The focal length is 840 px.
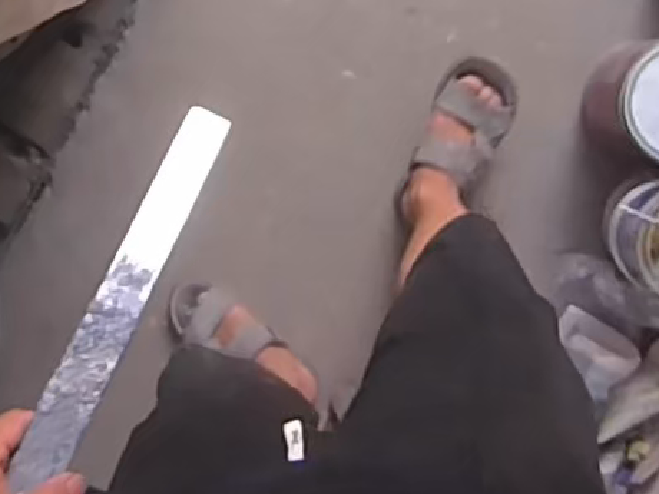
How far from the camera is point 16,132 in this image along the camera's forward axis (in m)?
1.337

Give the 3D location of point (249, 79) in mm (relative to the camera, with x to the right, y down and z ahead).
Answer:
(-120, -253, 1255)

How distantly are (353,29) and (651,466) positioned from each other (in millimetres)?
737

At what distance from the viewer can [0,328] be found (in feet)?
4.367

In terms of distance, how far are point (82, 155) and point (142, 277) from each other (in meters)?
0.802

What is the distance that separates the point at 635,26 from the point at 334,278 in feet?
1.808

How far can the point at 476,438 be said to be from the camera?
0.573m

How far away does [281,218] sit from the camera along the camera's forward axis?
4.198ft

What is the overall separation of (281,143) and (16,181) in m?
0.471

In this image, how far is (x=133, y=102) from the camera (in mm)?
1287

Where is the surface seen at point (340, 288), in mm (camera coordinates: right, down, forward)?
(11, 58, 1298)

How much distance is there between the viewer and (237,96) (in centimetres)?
125.8

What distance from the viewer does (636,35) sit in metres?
1.244

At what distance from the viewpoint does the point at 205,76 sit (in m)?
1.265

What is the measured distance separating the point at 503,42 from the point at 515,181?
21.2 cm

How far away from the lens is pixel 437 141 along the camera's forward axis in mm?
1174

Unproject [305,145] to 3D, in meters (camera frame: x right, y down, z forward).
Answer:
(-0.037, -0.152, 1.258)

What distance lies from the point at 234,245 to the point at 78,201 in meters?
0.269
